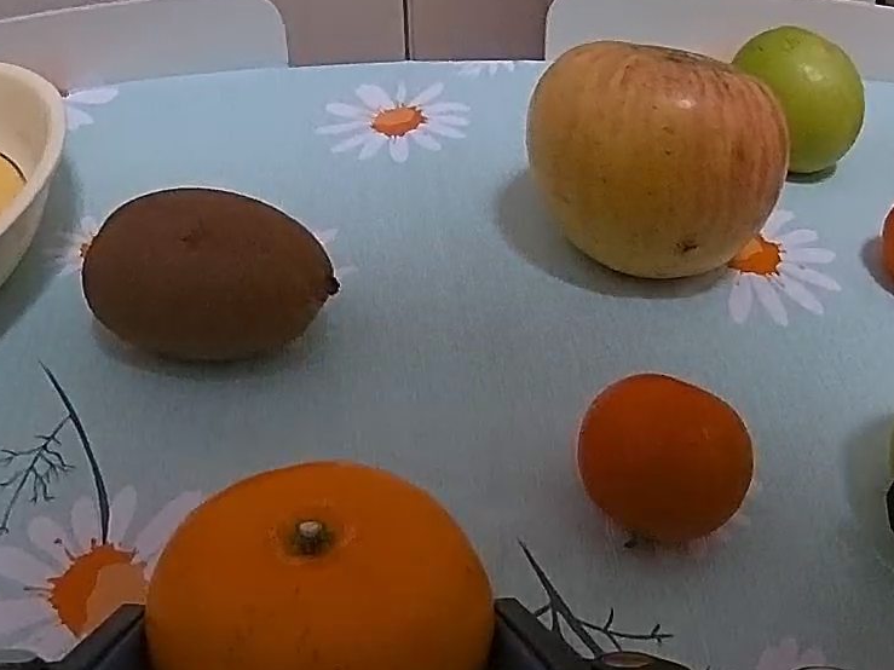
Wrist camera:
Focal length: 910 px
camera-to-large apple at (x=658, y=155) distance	20.0 centimeters
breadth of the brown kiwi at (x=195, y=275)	4.3 centimeters
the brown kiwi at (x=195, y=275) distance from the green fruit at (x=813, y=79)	21.0 centimeters
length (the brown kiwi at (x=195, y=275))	6.2 centimeters
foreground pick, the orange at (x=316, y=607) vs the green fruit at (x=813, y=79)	the orange
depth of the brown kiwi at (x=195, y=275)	20.7 centimeters
